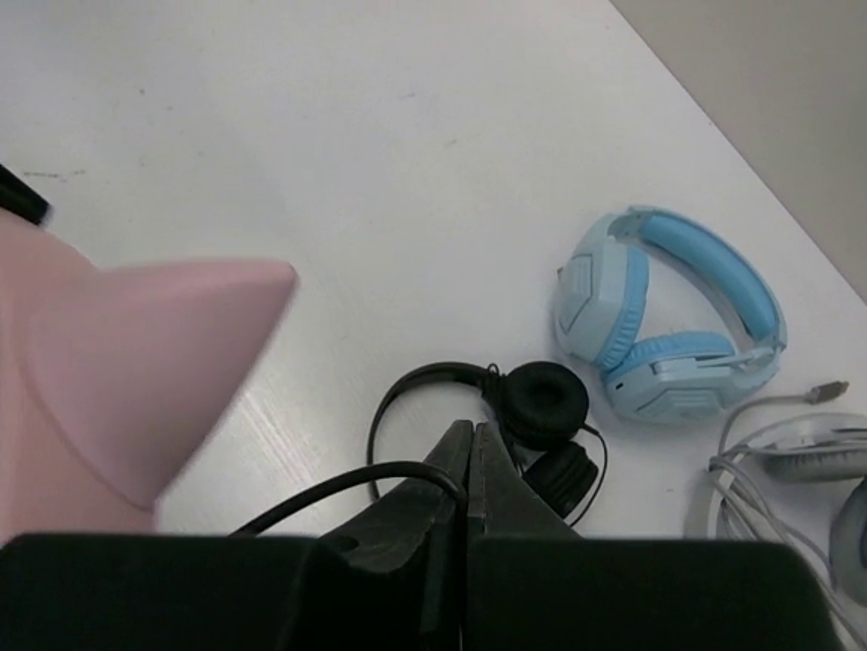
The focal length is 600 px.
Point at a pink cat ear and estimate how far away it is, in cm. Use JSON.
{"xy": [139, 358], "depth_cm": 10.3}
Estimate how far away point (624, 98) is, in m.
0.66
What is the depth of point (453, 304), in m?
0.51
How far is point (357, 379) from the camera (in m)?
0.46
